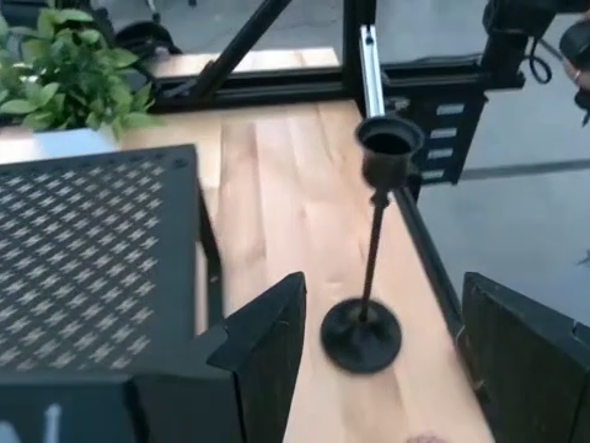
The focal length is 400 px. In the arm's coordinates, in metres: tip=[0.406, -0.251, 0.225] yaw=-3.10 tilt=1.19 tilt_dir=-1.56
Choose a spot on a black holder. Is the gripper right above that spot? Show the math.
Black holder: at (370, 257)
Spot straight below the gripper: below the picture
Gap right in the picture: about 0.008 m
Gap up in the picture: about 0.106 m
Picture right, in the arm's axes = (cos(yaw), sin(yaw)) = (cos(-3.10), sin(-3.10)) = (-0.999, -0.042)
Picture up, in the arm's axes = (-sin(yaw), cos(yaw)) = (0.042, -0.999)
Move = gap right * picture right + gap up * picture up = 0.008 * (-0.999, -0.042) + 0.106 * (0.042, -0.999) = (-0.004, -0.106) m
New position = tip + move = (0.406, -0.251) + (-0.004, -0.106) = (0.402, -0.357) m
Distance to move = sqrt((-0.004)^2 + (-0.106)^2) = 0.106 m
Lined up (within 0.02 m)? 0.106 >= 0.02, so no
